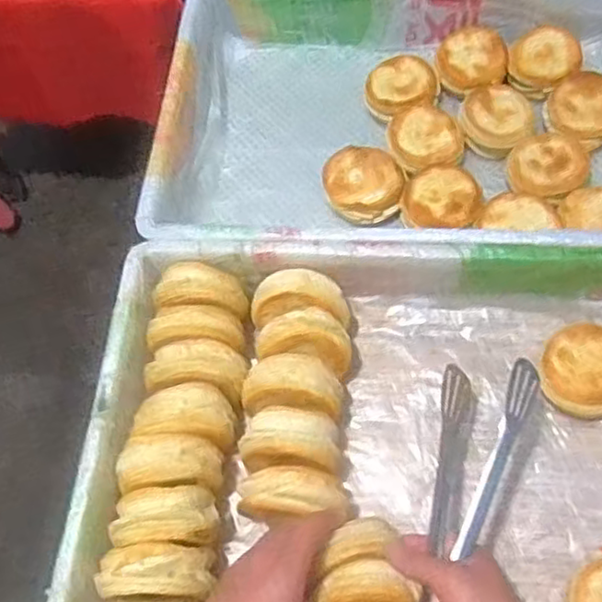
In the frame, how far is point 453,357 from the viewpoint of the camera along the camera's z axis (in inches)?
29.44

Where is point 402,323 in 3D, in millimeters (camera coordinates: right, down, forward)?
(118, 26, 772)

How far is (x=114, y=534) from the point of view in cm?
65.4

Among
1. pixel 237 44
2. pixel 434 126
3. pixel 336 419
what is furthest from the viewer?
pixel 237 44

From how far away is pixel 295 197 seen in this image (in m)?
0.887

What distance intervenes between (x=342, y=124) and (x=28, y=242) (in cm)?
133.0

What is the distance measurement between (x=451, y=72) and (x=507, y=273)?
357 mm

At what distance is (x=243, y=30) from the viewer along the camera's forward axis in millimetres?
981

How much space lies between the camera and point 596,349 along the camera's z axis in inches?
27.45

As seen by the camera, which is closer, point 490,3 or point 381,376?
point 381,376

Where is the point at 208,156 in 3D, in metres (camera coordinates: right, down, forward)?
(-0.122, -0.192, 0.898)

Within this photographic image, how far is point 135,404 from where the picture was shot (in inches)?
28.03

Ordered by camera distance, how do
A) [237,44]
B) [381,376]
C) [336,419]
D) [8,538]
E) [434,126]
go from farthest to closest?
1. [8,538]
2. [237,44]
3. [434,126]
4. [381,376]
5. [336,419]

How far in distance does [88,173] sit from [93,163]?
3.3 cm

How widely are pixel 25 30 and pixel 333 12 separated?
29.41 inches

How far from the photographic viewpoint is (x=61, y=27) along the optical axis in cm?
134.0

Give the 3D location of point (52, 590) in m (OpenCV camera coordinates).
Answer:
(-0.210, 0.245, 0.606)

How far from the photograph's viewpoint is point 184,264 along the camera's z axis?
728 mm

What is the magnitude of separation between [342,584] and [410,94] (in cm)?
62.1

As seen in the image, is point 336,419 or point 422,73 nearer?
point 336,419

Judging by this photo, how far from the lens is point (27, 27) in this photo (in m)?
1.349

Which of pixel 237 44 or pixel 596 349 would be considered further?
pixel 237 44
